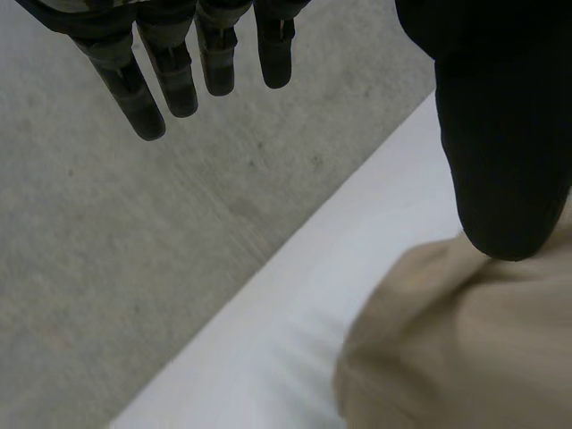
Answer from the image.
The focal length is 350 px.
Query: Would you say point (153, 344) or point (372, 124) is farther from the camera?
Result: Point (372, 124).
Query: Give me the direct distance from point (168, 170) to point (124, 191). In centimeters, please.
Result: 7.7 centimetres.
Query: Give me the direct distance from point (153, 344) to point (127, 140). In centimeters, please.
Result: 32.9 centimetres.
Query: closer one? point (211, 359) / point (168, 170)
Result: Point (211, 359).
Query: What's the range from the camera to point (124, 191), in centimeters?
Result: 55.3 centimetres.
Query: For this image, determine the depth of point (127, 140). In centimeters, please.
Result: 55.7 centimetres.
